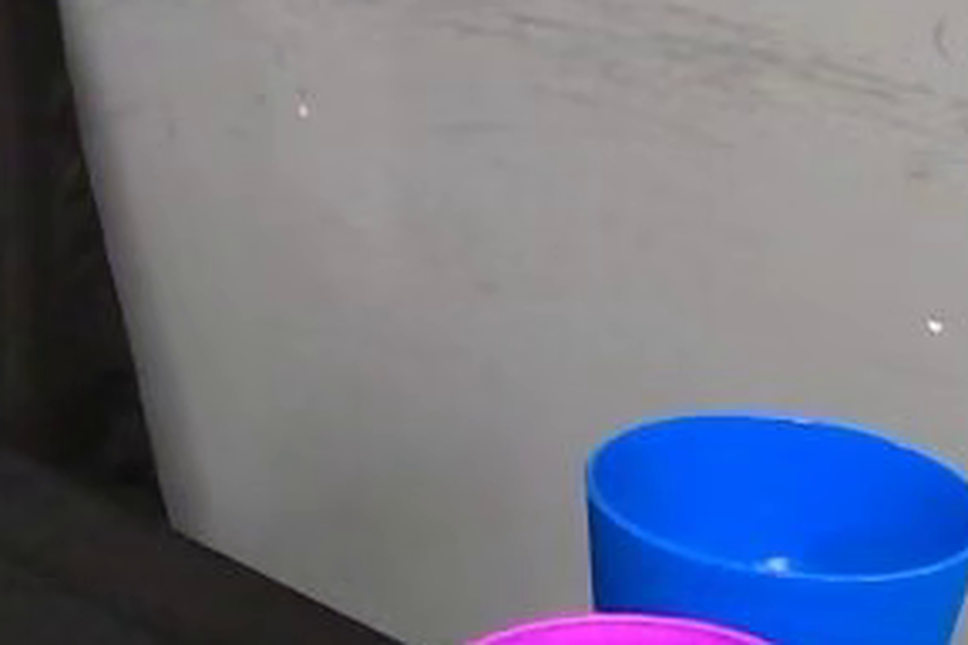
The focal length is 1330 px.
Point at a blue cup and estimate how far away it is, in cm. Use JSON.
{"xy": [815, 535], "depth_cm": 24.6}
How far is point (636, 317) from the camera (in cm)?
69.6
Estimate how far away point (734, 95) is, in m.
0.613
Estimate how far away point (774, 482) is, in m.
0.249
